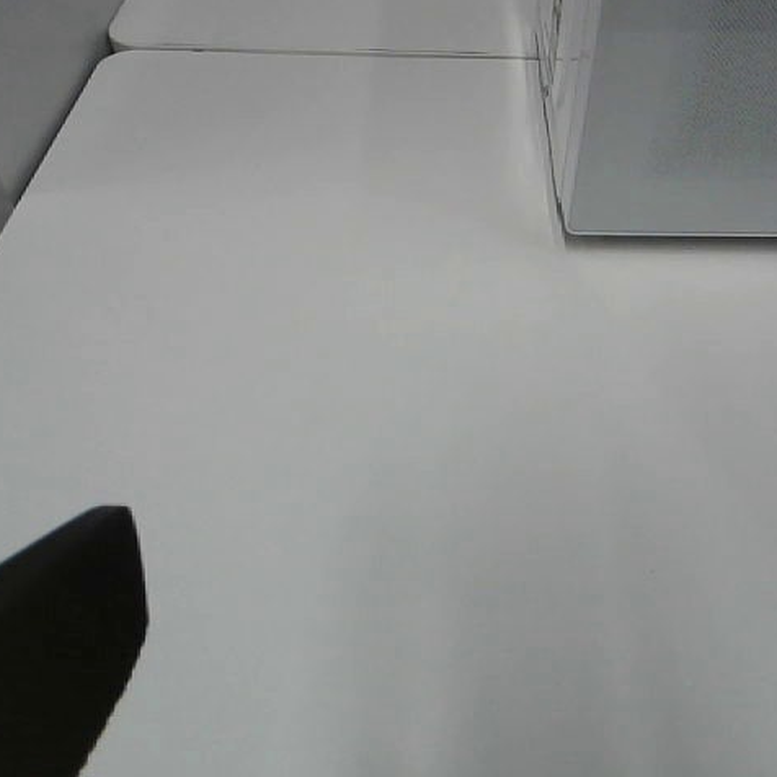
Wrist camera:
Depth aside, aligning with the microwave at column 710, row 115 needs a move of 6 inches to the right and 1 inch up.
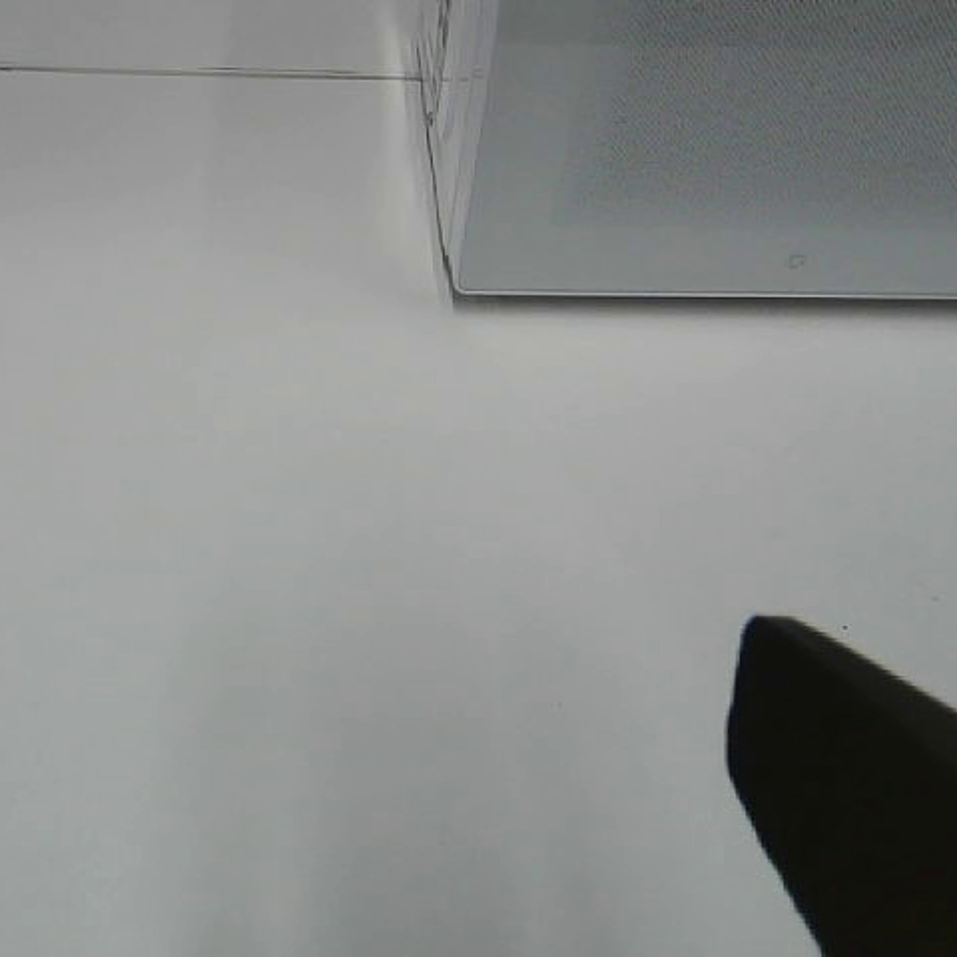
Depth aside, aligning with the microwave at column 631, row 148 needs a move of 6 inches to the right and 1 inch up.
